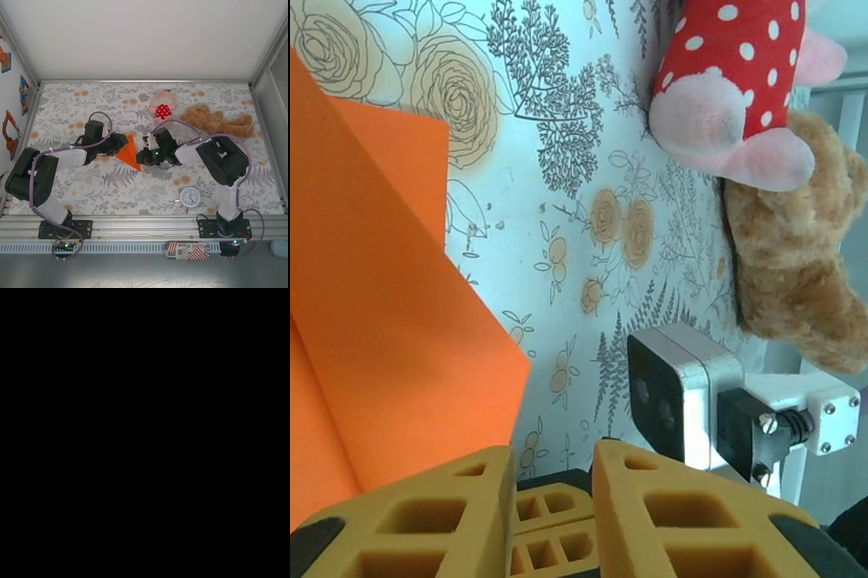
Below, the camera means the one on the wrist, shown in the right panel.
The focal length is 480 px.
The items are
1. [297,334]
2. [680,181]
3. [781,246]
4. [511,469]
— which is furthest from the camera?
[781,246]

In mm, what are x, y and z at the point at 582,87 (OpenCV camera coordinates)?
(2, -87, 204)

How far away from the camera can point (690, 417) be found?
155 mm

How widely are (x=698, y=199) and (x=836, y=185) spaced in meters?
0.093

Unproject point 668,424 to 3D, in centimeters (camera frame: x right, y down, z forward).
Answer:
(3.1, 4.7, 16.6)

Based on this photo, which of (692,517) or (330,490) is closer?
(692,517)

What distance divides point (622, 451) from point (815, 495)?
2.382ft

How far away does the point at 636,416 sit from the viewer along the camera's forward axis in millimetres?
194

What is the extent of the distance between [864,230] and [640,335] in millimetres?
650

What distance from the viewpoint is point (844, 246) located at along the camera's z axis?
706 millimetres

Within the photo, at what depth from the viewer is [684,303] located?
35.5cm

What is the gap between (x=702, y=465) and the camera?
161 millimetres

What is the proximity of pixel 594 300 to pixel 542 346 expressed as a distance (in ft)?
0.149

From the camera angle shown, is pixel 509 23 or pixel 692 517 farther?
pixel 509 23

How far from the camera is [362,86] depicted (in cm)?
11.9

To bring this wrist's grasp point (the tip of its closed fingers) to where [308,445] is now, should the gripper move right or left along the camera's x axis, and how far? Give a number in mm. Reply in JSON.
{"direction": "left", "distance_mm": 65}

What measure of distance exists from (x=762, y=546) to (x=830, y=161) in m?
0.336

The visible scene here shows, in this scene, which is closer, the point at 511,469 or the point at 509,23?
the point at 511,469

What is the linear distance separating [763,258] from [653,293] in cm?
13.5

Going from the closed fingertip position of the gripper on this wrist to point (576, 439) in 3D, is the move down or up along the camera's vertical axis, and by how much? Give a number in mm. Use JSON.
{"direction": "down", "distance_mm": 42}

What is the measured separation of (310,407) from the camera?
115 millimetres

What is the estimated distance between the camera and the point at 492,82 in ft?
0.518

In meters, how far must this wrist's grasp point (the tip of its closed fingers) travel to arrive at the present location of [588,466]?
0.178

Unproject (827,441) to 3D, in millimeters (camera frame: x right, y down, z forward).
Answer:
(78, 48, 154)

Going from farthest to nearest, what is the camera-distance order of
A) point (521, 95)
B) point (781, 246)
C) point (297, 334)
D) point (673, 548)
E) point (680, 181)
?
point (781, 246) → point (680, 181) → point (521, 95) → point (297, 334) → point (673, 548)

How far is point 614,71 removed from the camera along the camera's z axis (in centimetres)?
22.4

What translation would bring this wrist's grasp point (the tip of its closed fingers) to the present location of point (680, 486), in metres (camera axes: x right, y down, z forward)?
(0.020, -0.005, -0.021)
